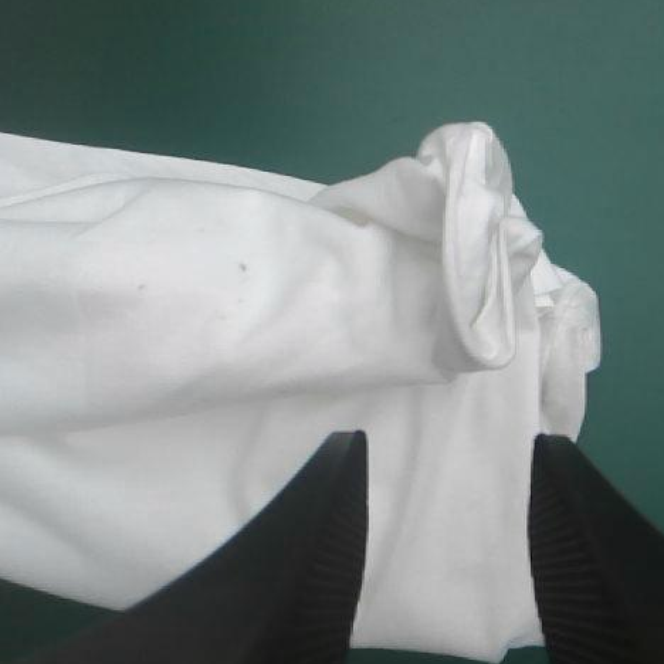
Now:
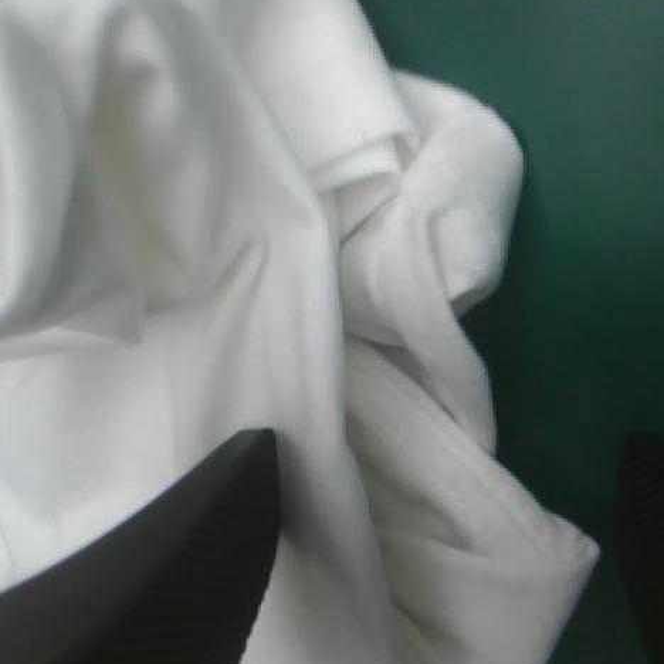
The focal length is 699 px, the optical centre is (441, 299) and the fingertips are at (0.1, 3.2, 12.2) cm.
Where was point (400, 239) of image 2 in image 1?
[562, 340]
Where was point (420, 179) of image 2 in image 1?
[569, 313]
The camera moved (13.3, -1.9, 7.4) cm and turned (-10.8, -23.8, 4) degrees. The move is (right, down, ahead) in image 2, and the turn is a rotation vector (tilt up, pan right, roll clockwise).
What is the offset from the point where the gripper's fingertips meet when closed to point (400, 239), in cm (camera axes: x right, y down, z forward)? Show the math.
Match in image 1: (562, 340)
Lens distortion: small
With the camera's turn undone = (562, 340) rotated by (10.8, 23.8, -4) degrees = (907, 179)
Shift in x = 907 - 400 = 507 px
Pixels from centre = 907 - 441 = 466 px
Depth = (focal length · move right - pixels from centre · move ahead) / shift = (699 · 13.3 - 466 · 7.4) / 507 = (9296.7 - 3448.4) / 507 = 5848.3 / 507 = 11.5 cm
Right of the camera = (x - centre x) · depth / focal length = (400 - 441) · 11.5 / 699 = -0.7 cm
Down from the camera = (y - centre y) · depth / focal length = (239 - 299) · 11.5 / 699 = -1.0 cm
Offset = (right, down, depth) - fingertips = (-0.7, -1.0, 11.5) - (0.1, 3.2, 12.2) = (-0.8, -4.2, -0.7) cm
Would the fingertips close on that exact spot? no
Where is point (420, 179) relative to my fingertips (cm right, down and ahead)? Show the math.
Match in image 1: (569, 313)
Lens distortion: small
With the camera's turn undone = (569, 313) rotated by (10.8, 23.8, -4) degrees = (918, 145)
Shift in x = 918 - 420 = 498 px
Pixels from centre = 918 - 441 = 477 px
Depth = (focal length · move right - pixels from centre · move ahead) / shift = (699 · 13.3 - 477 · 7.4) / 498 = (9296.7 - 3529.8) / 498 = 5766.9 / 498 = 11.6 cm
Right of the camera = (x - centre x) · depth / focal length = (420 - 441) · 11.6 / 699 = -0.3 cm
Down from the camera = (y - centre y) · depth / focal length = (179 - 299) · 11.6 / 699 = -2.0 cm
Offset = (right, down, depth) - fingertips = (-0.3, -2.0, 11.6) - (0.1, 3.2, 12.2) = (-0.4, -5.2, -0.6) cm
Would the fingertips close on that exact spot? no
